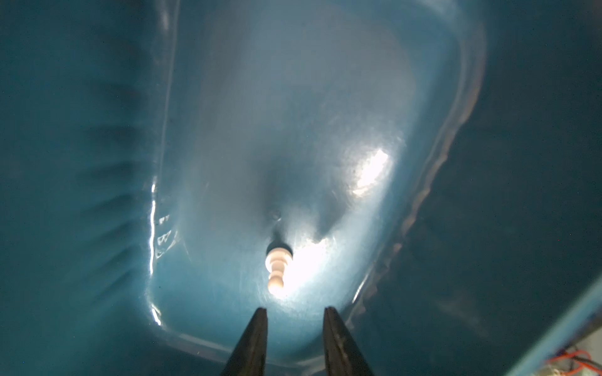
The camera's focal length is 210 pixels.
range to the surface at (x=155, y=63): 3.6in
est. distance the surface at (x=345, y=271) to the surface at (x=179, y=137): 4.5in
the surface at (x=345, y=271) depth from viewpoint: 5.0in
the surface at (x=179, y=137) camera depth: 4.0in
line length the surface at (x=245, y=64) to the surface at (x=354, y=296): 5.3in
